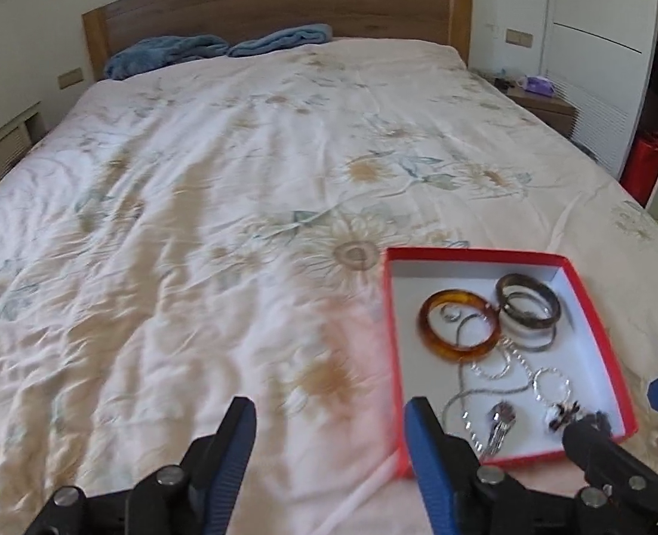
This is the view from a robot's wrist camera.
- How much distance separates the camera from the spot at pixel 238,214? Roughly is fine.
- 47 cm, roughly.
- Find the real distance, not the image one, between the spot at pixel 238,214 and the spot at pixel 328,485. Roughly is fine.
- Approximately 35 cm.
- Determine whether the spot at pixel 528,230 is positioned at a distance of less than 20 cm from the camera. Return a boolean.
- false
